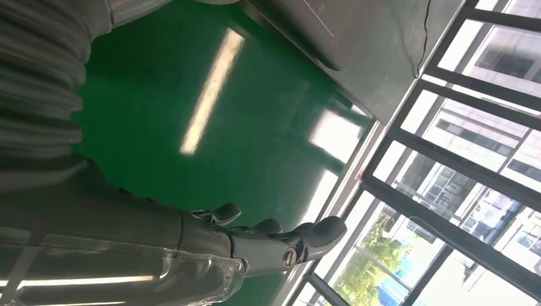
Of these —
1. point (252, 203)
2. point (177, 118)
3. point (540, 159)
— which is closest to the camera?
point (177, 118)

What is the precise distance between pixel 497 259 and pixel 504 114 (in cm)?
107.9

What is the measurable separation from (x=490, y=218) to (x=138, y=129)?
2.541 metres

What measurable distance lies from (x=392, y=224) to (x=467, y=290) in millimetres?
667

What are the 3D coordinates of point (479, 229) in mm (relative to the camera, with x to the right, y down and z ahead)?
(1573, 550, 2038)

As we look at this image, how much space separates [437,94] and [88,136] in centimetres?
270.6

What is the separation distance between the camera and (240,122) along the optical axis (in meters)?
0.319

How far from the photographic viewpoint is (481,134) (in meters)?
2.143

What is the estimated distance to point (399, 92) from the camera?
589 millimetres

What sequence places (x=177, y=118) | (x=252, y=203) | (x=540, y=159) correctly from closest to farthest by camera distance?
(x=177, y=118) < (x=252, y=203) < (x=540, y=159)

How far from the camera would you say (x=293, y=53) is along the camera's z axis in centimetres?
32.7

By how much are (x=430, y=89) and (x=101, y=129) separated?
2.709m

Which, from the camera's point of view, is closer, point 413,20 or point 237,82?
point 237,82

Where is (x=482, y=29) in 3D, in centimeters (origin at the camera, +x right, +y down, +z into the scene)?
(175.5, -105.3, 224.1)

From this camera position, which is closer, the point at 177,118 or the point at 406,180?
the point at 177,118

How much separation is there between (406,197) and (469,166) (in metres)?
0.524

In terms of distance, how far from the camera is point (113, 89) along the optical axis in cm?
21.2

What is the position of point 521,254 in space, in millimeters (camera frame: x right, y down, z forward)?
(1743, 680, 1885)

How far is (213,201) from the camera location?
13.80 inches

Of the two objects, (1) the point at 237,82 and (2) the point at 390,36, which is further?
(2) the point at 390,36

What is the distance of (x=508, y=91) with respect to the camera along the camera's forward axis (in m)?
2.084

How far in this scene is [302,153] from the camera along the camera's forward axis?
0.442 meters

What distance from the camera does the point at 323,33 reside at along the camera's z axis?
0.281 meters
